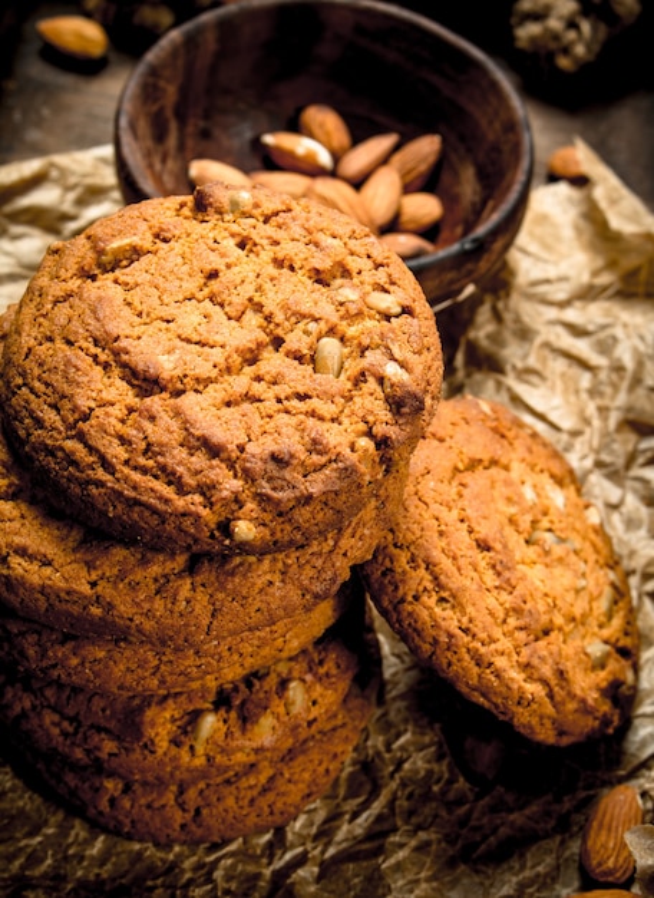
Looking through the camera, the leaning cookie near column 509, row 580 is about 12 inches away.
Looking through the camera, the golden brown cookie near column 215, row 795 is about 12 inches away.
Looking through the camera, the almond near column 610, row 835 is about 12 inches away.
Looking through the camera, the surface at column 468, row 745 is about 13 inches away.
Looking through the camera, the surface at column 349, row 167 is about 16 inches away.
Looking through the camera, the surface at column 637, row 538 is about 15 inches away.
